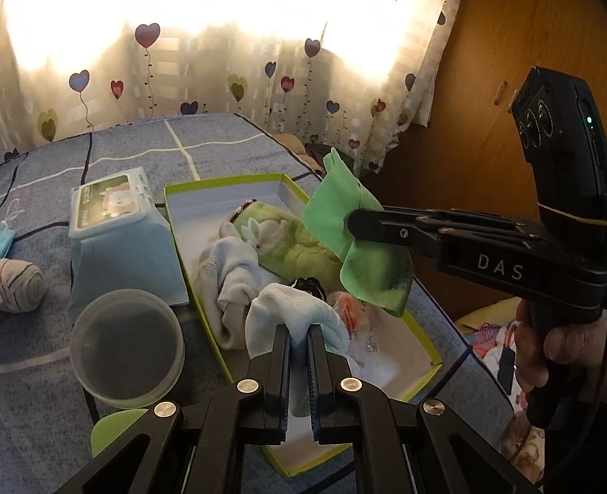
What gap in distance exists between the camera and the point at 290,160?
16.18 inches

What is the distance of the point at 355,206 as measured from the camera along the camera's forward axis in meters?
0.163

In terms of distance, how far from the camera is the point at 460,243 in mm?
96

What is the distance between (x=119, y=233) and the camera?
5.88 inches

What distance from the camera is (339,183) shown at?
0.165m

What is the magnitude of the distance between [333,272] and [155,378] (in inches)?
6.25

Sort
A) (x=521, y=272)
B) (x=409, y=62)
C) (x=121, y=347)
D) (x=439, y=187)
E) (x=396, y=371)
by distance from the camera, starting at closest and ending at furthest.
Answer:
(x=521, y=272) → (x=121, y=347) → (x=396, y=371) → (x=409, y=62) → (x=439, y=187)

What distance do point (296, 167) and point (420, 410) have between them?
1.243 feet

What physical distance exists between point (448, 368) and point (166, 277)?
262 mm

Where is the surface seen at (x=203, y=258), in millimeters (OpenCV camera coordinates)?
(-74, 8, 188)

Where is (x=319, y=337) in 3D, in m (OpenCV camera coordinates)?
(0.007, 0.037, 0.105)

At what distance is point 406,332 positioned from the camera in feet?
0.699

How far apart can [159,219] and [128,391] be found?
121 mm

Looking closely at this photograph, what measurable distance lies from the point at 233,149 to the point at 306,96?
0.479 m

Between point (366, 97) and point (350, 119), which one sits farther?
point (350, 119)

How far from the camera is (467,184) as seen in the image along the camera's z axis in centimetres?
78.0

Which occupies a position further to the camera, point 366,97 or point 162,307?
point 366,97

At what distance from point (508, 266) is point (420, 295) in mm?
211

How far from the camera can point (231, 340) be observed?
6.41 inches

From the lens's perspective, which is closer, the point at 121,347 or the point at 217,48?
the point at 121,347

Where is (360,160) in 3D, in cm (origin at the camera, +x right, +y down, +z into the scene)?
(21.9, -33.0, 97.1)

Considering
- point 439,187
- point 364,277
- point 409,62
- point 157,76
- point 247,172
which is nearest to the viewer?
point 364,277

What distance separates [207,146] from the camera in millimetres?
411
